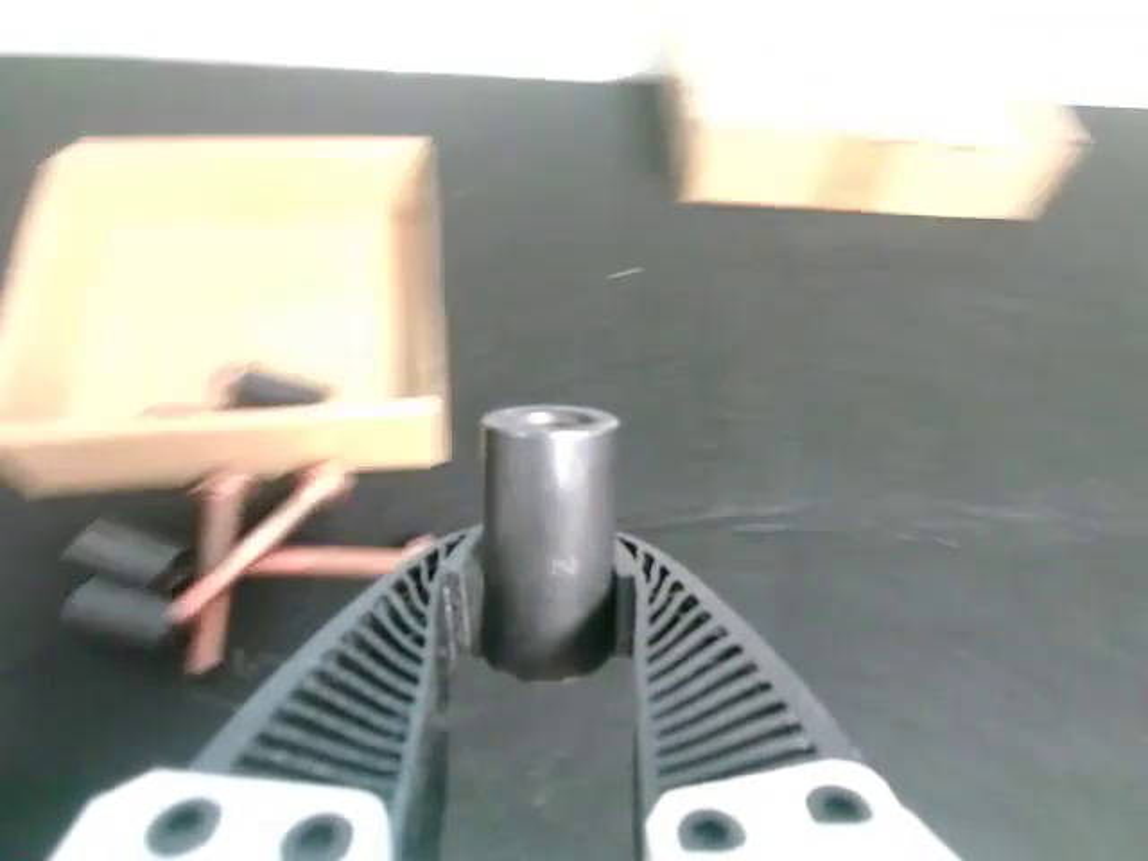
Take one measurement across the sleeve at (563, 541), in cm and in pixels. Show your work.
Real size: about 1.9 cm
Endpoints: (485, 541), (612, 541)
Size in pixels = 612 - 485 = 127 px
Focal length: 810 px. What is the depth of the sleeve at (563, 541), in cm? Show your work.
Depth = focal length * real size / size in pixels = 810 * 1.9 / 127 = 12.1 cm
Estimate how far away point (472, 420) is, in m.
0.352
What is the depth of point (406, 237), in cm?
40.5
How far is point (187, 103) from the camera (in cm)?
45.7
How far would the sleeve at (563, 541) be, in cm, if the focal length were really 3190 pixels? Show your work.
Depth = focal length * real size / size in pixels = 3190 * 1.9 / 127 = 47.7 cm
